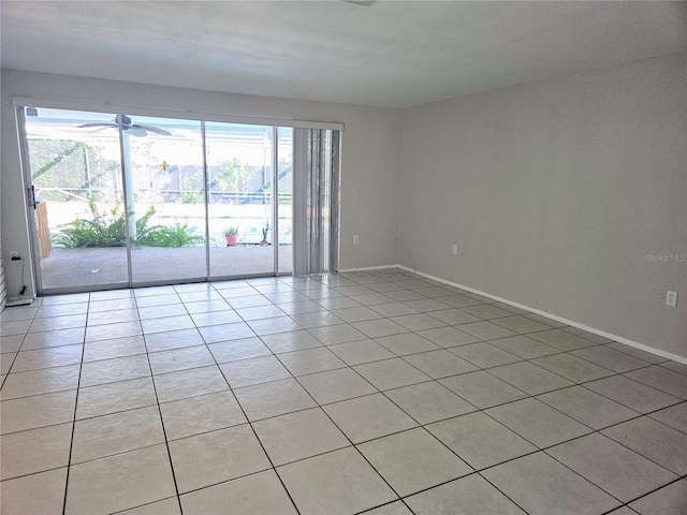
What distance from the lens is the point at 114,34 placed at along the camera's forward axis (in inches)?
113

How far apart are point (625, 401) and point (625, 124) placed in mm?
2134

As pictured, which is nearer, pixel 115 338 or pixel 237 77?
pixel 115 338

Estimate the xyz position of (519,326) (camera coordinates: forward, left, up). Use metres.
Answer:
(3.82, -1.60, -0.63)

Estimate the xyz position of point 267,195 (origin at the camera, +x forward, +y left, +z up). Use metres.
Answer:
(7.08, 1.27, 1.04)

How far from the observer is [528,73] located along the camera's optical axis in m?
3.73

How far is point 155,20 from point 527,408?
3247 millimetres

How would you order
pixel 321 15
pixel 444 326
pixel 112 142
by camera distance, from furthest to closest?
1. pixel 112 142
2. pixel 444 326
3. pixel 321 15

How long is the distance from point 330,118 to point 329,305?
2.57 meters

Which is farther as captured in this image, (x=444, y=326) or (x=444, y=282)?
(x=444, y=282)

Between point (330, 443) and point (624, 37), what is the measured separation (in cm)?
307

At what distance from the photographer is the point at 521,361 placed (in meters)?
3.09

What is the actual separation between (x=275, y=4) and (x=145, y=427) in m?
2.38

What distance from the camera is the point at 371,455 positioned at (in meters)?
1.99

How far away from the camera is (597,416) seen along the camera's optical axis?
2361 millimetres

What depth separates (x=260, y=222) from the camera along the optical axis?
753 cm

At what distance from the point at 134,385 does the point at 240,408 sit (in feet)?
2.47

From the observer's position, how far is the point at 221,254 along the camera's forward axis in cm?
705

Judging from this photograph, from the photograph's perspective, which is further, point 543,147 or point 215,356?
point 543,147

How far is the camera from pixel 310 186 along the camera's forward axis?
217 inches

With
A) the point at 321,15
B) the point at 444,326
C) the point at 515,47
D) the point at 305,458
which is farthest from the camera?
the point at 444,326

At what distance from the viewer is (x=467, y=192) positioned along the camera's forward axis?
495cm

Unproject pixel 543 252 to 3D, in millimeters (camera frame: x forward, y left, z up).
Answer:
(4059, -1932, 47)
